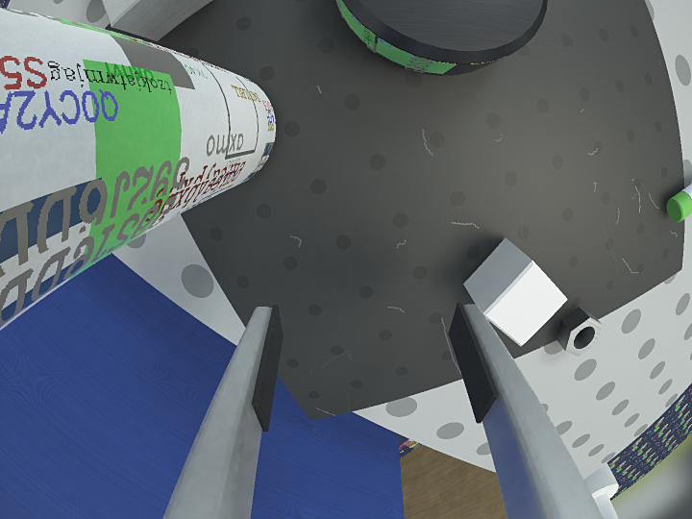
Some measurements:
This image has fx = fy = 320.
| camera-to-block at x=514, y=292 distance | 12.5cm |
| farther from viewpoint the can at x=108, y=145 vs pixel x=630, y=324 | pixel x=630, y=324 |
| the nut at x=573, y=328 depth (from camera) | 15.4cm |
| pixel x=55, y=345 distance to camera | 31.4cm |
